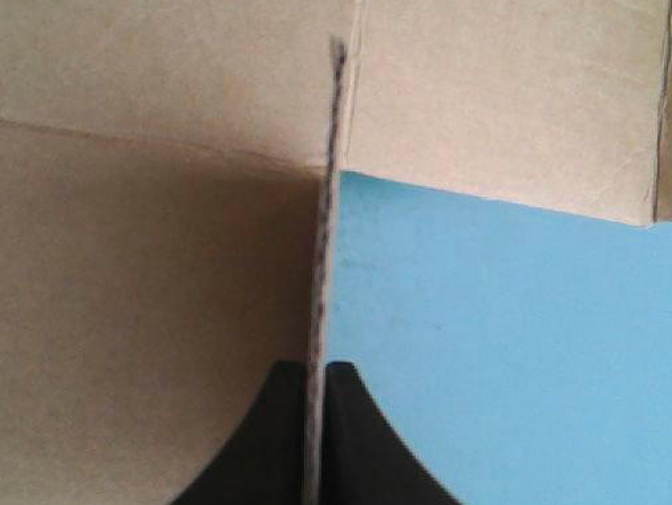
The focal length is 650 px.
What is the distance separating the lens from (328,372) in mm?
113

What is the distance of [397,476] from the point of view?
0.271 ft

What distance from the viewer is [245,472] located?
8.2 centimetres

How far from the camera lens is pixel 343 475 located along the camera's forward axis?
0.274ft

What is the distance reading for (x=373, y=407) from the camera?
4.01 inches

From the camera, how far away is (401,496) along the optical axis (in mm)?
78

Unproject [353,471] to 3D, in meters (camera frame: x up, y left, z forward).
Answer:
(-0.027, -0.002, 0.084)

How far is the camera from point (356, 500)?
0.253 ft

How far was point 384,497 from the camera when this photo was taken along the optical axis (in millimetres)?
78

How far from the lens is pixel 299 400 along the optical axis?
0.102 meters
